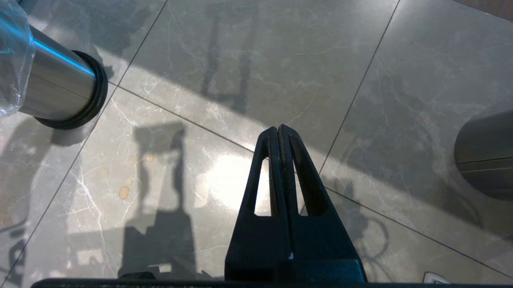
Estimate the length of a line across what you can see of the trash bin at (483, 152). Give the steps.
Real size ≈ 18.5 cm
Endpoints: (483, 113), (483, 192)
Size in the image = 192 − 113 = 79 px
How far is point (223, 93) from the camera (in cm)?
67.6
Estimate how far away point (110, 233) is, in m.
0.646
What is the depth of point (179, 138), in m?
0.668
